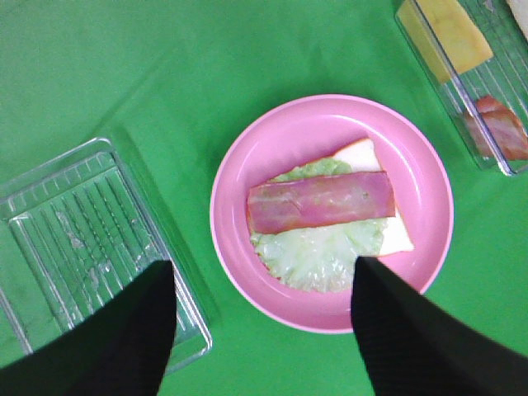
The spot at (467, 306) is 0 mm above the table.
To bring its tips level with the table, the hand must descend 258 mm.
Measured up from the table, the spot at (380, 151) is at 16 mm.
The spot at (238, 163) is 19 mm above the table.
